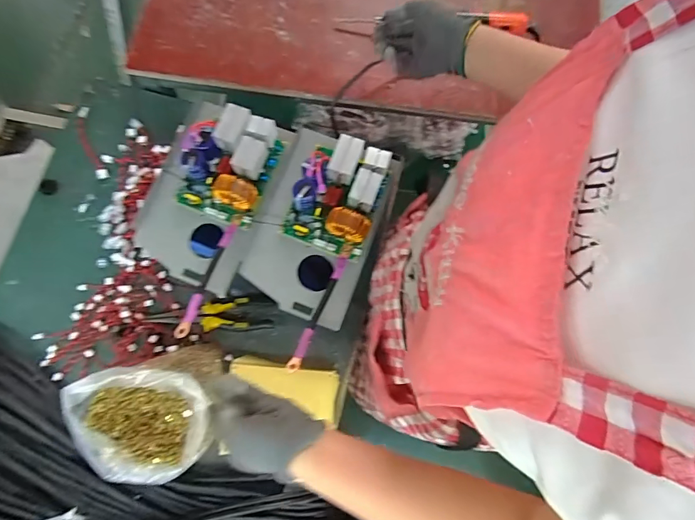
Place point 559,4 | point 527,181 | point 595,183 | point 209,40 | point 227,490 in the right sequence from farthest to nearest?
point 559,4 > point 209,40 > point 227,490 > point 527,181 > point 595,183

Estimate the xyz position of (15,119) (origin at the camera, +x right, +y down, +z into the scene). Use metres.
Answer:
(-1.146, -0.483, 1.347)

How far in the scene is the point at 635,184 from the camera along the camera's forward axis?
0.217 metres

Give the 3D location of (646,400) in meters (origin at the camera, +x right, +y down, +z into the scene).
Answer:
(0.117, 0.055, 0.177)

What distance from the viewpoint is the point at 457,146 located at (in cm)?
116.0

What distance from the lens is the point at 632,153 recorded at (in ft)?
0.737

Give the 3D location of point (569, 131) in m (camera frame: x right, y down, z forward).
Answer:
(0.129, -0.076, 0.253)

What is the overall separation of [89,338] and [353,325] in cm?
41.8

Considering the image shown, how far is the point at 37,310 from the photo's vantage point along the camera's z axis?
25.34 inches

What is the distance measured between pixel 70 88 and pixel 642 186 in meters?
1.794

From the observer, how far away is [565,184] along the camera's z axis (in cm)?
24.4

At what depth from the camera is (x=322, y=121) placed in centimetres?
114.3

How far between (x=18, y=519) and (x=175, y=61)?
0.718 metres

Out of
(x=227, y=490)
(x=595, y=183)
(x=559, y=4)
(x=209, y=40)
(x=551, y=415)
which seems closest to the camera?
(x=551, y=415)

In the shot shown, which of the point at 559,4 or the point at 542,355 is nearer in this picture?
the point at 542,355

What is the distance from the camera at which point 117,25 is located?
98.0 cm

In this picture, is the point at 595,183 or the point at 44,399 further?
the point at 44,399

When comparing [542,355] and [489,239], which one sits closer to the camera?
[542,355]

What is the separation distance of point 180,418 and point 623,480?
51.4 cm

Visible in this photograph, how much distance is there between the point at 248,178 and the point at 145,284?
25.5 cm

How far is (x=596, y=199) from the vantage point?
9.17 inches

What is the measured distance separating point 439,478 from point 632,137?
1.020 feet

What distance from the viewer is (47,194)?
0.679 m
